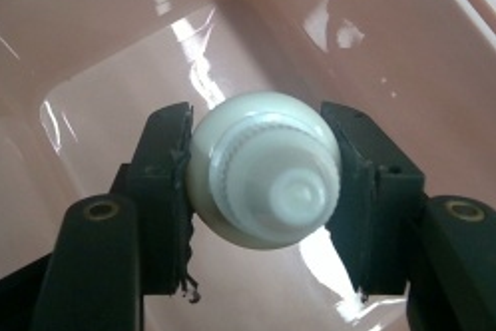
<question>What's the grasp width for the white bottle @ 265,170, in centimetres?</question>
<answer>2.8 centimetres wide.</answer>
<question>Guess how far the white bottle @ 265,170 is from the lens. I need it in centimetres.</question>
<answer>About 7.5 centimetres.</answer>
